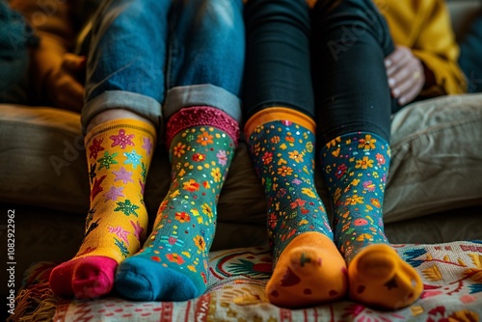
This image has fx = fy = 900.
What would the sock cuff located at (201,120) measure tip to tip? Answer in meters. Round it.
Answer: around 0.1 m
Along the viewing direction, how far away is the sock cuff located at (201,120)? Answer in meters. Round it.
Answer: around 1.4 m
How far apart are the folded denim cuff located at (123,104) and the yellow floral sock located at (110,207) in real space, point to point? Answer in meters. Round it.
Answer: around 0.2 m
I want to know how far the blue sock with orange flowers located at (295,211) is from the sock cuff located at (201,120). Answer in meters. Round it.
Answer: around 0.2 m
